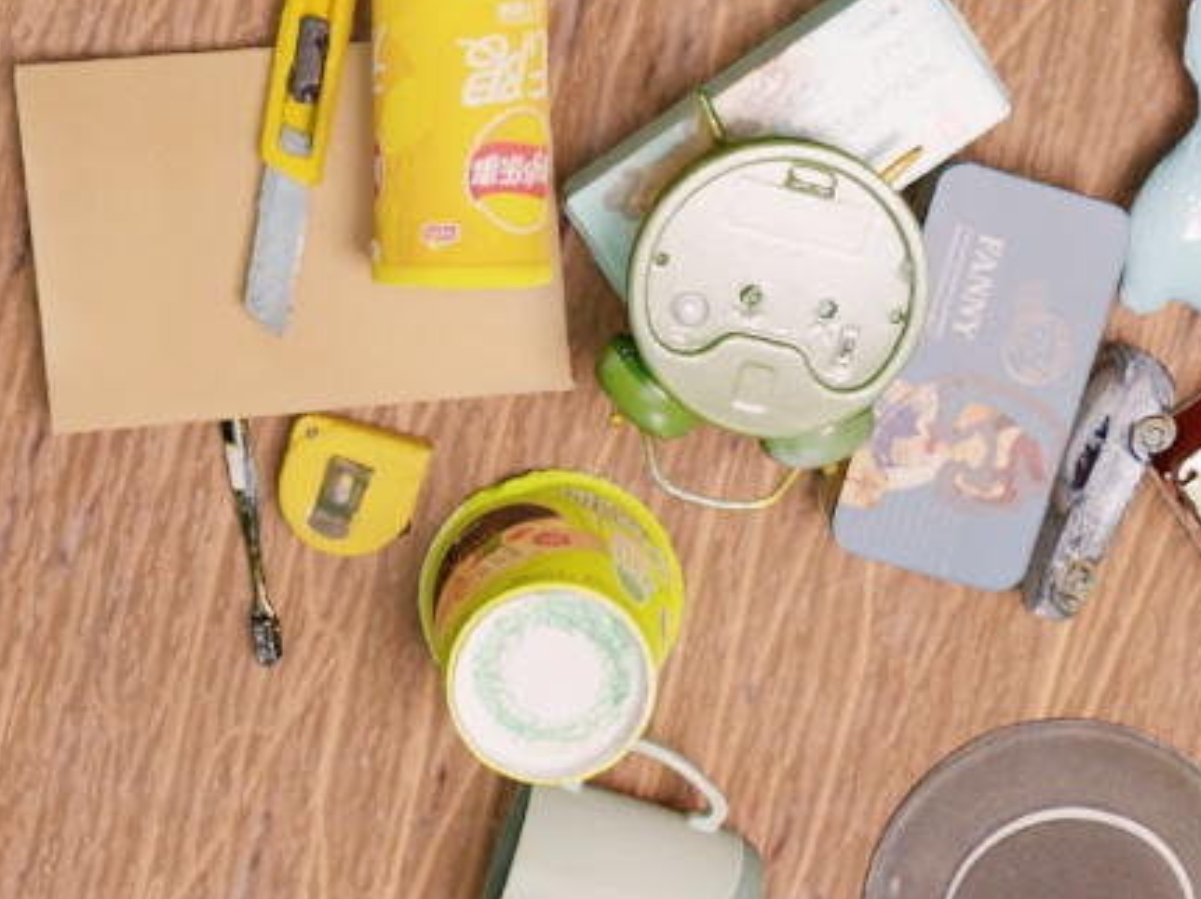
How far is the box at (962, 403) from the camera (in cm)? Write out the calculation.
Edges: (1041, 182), (924, 574)
True size ≈ 16.9 cm
Apparent size = √((1041 - 924)² + (574 - 182)²) = 409 px
Focal length ≈ 2560 px
Distance = focal length × true size / apparent size = 2560 × 16.9 / 409 = 105.8 cm
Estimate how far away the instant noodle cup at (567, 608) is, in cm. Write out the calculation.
Edges: (551, 468), (551, 785)
True size ≈ 12.7 cm
Apparent size = 785 - 468 = 317 px
Distance = focal length × true size / apparent size = 2560 × 12.7 / 317 = 102.6 cm
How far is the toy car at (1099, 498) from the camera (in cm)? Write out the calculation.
Edges: (1150, 354), (1054, 620)
True size ≈ 11.8 cm
Apparent size = √((1150 - 1054)² + (620 - 354)²) = 283 px
Distance = focal length × true size / apparent size = 2560 × 11.8 / 283 = 106.7 cm
